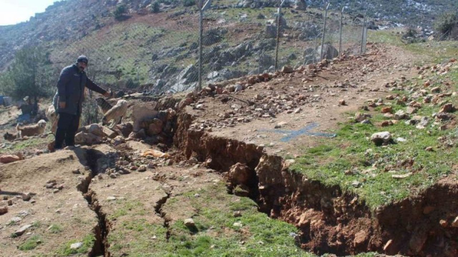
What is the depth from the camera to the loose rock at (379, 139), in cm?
504.3
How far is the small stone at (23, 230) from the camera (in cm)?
434.8
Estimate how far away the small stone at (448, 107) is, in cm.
538.7
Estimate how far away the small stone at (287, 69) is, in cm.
994.5
